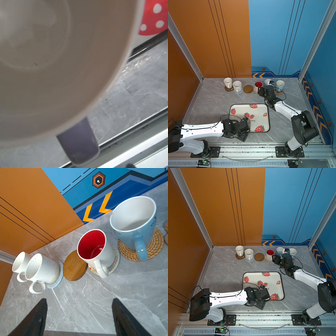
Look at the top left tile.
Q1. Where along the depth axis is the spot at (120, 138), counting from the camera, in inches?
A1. 6.9 in

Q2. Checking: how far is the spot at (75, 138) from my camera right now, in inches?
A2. 2.7 in

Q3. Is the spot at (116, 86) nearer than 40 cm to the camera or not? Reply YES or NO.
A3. YES

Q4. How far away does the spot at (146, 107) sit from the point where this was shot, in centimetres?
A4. 16.6 cm

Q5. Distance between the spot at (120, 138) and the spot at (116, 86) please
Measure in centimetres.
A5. 5.4 cm

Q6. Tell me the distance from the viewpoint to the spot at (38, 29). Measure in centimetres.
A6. 12.0 cm

